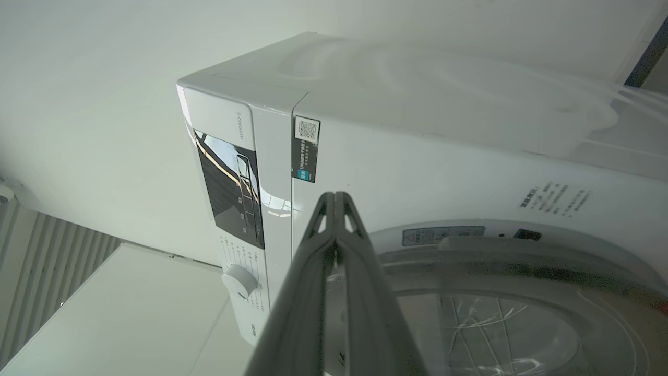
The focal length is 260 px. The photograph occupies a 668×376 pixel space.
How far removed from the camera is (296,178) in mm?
267

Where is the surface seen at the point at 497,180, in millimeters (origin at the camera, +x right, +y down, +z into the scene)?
(144, -5, 220)

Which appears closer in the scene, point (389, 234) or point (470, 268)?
point (470, 268)

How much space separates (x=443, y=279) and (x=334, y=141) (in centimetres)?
15.8

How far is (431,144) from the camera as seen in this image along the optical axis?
0.217m

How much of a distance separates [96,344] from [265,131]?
68.32 inches

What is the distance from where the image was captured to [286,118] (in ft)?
0.769

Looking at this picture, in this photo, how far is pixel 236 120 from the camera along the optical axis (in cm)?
25.1

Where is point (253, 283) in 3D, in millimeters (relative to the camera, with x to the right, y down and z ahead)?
(-121, 152, 404)

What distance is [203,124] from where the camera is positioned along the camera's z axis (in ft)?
0.891

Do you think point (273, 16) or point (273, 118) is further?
point (273, 16)

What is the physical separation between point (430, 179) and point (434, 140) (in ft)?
0.121

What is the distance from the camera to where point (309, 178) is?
26.4 cm

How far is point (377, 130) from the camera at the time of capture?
22.0 cm

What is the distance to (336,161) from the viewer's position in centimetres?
24.3

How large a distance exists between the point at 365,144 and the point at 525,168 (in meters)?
0.134

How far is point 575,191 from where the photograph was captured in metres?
0.210

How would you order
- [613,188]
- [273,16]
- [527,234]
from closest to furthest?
[613,188] → [527,234] → [273,16]

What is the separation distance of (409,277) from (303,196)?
132 millimetres

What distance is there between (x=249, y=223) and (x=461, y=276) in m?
0.247

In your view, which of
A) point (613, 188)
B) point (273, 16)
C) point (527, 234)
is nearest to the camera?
point (613, 188)

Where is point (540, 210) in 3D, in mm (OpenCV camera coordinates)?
(189, 21, 226)
